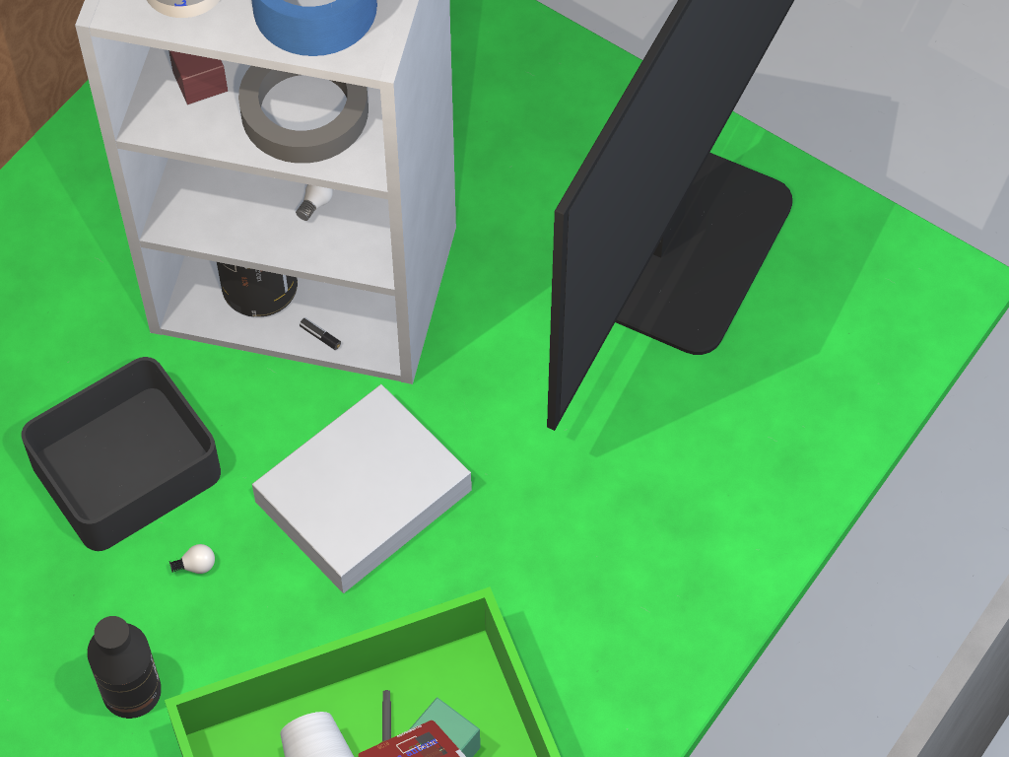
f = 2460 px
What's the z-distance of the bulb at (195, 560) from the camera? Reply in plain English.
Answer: The estimated depth of the bulb at (195, 560) from the camera is 2.24 m.
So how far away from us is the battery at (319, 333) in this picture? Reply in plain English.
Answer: The battery at (319, 333) is at a depth of 2.36 m.
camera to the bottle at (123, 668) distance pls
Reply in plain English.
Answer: The z-distance from the camera to the bottle at (123, 668) is 2.11 m.
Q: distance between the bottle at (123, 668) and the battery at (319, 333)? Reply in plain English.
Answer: Measured in 3D, the distance from the bottle at (123, 668) to the battery at (319, 333) is 0.41 m.
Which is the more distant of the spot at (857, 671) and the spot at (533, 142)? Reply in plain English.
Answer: Between the spot at (857, 671) and the spot at (533, 142), the one lying at greater depth is the spot at (857, 671).
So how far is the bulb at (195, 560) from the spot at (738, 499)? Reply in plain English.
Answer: The actual distance between the bulb at (195, 560) and the spot at (738, 499) is close to 0.51 m.
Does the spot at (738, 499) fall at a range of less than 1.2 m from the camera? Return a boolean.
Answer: false
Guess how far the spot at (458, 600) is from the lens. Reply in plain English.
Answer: Looking through the camera, the spot at (458, 600) is about 2.16 m away.
